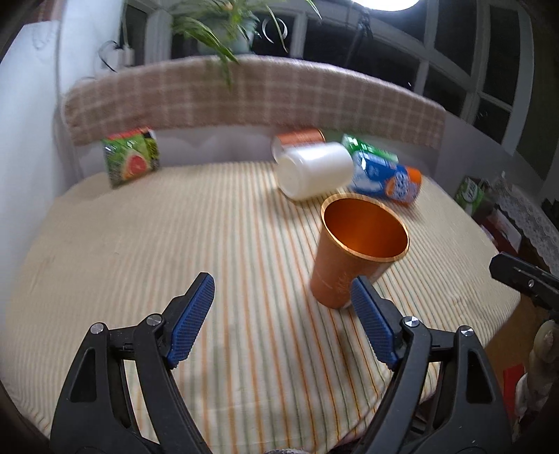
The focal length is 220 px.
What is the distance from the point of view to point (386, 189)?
0.32 m

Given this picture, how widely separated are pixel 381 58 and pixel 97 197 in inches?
58.27

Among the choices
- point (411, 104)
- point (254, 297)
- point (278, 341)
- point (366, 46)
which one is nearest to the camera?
point (278, 341)

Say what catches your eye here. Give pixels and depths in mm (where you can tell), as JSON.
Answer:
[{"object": "checked cloth", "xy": [244, 97], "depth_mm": 338}, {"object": "orange cup", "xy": [356, 256], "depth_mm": 125}, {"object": "white cup", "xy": [314, 171], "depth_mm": 264}, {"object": "striped tablecloth", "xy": [139, 244], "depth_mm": 207}, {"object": "copper can", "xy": [297, 136], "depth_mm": 361}, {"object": "green can", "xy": [370, 149]}]

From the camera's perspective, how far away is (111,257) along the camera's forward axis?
18.5 cm

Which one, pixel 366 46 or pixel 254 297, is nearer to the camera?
pixel 254 297

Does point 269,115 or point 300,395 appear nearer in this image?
point 300,395

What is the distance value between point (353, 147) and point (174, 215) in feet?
1.05

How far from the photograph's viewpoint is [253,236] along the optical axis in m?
0.24

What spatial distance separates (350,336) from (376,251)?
0.263ft

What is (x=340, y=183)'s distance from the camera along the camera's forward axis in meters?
0.30

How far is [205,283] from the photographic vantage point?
9.9 centimetres

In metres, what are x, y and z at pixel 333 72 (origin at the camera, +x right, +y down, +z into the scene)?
(0.102, -0.279, 0.327)

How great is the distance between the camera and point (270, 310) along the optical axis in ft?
0.58

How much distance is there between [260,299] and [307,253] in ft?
0.25

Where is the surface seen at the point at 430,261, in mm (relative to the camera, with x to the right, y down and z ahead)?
(208, 56, 239)

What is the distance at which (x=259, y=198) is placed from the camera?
29.7 cm

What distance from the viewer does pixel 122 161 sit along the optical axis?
260mm
